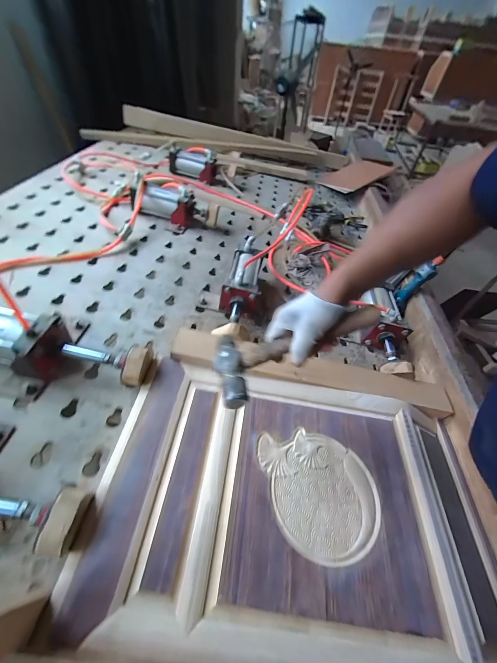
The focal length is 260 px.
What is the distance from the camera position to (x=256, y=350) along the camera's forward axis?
0.40 metres

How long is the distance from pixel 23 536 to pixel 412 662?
570 millimetres

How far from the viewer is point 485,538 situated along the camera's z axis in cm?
49.2

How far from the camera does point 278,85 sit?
1924mm

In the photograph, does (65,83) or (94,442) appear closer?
(94,442)

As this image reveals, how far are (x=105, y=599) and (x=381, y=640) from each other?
37.0cm

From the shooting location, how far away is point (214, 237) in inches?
40.04

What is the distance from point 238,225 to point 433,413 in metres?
0.94

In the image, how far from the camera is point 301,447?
50.0 cm

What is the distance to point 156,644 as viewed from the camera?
1.058 ft

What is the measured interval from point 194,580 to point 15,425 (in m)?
0.41

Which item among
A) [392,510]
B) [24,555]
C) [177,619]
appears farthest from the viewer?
[392,510]

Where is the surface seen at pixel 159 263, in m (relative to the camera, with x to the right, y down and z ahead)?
(-0.290, -0.221, 0.850)

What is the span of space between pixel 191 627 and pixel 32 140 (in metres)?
2.25

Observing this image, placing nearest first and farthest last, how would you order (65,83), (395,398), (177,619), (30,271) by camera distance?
1. (177,619)
2. (395,398)
3. (30,271)
4. (65,83)

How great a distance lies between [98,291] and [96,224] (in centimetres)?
35.5

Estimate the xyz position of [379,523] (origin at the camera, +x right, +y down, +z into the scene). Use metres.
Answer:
(0.218, 0.321, 0.437)

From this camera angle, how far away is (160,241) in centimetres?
92.8

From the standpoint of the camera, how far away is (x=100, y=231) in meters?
0.90

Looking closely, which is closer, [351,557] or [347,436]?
[351,557]

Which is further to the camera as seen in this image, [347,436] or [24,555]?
[347,436]

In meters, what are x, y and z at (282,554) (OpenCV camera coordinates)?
(0.052, 0.340, 0.400)

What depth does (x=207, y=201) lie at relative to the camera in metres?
1.19
